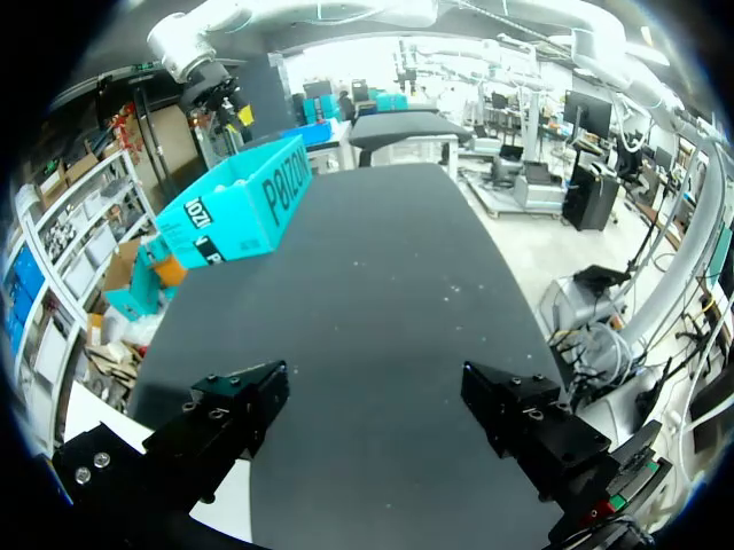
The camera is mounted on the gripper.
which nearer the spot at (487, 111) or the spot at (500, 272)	the spot at (500, 272)
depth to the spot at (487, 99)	8.7 feet
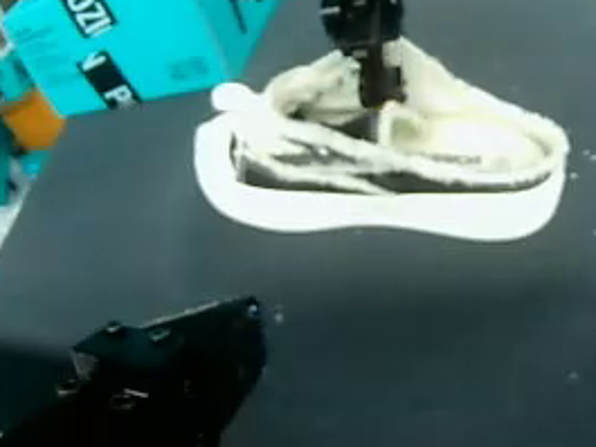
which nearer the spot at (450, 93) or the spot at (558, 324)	the spot at (558, 324)
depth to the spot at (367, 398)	0.8 feet
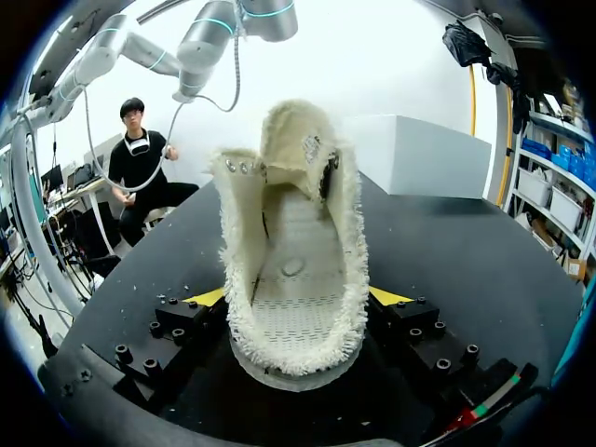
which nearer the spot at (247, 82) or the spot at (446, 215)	the spot at (446, 215)
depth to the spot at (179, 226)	0.8 feet
